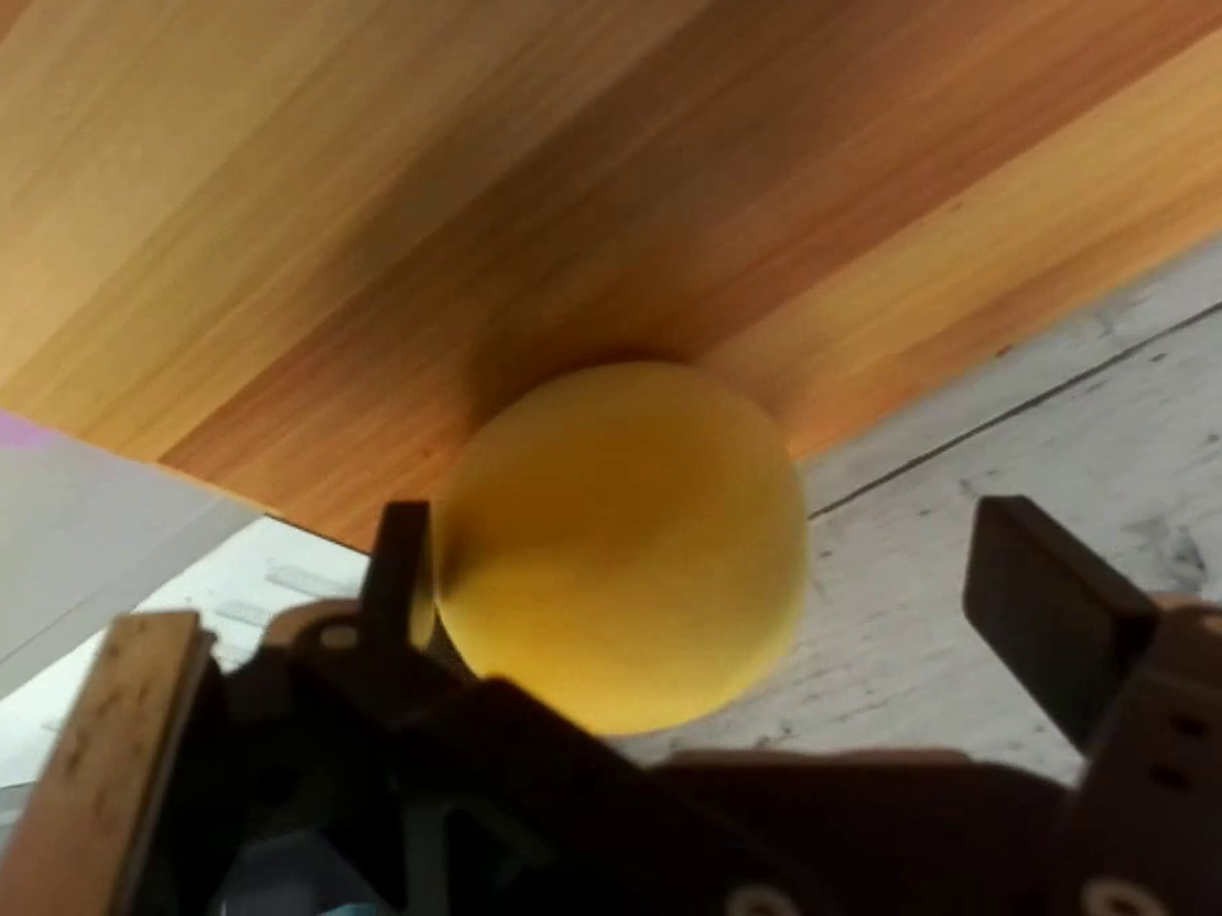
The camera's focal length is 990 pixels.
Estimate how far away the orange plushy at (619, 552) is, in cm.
16.1
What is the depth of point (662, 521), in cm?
15.0
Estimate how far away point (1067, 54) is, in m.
0.142
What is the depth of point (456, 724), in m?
0.091
